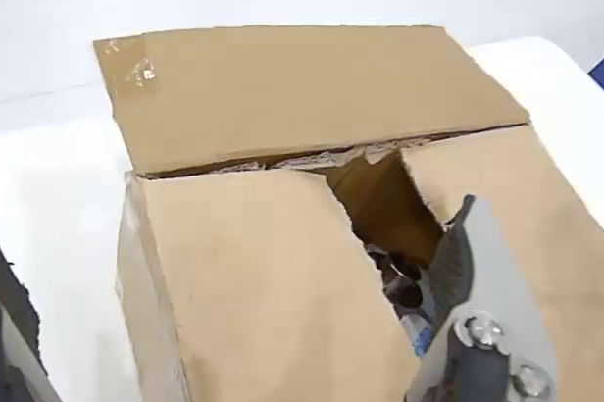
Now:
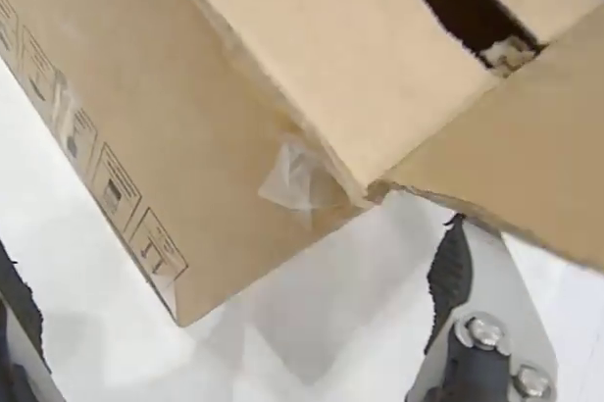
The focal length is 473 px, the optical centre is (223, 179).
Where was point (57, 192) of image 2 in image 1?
out of view
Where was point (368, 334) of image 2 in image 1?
out of view
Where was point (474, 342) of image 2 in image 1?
on the gripper
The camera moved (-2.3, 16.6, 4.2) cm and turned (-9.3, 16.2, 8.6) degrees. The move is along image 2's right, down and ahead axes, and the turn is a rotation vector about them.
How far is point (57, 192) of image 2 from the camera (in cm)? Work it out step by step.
Match in image 1: out of view, so can't triangulate
Depth by eye ~ 25.8 cm
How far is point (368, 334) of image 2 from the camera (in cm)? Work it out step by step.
Match in image 1: out of view, so can't triangulate
Depth by eye ~ 29.2 cm
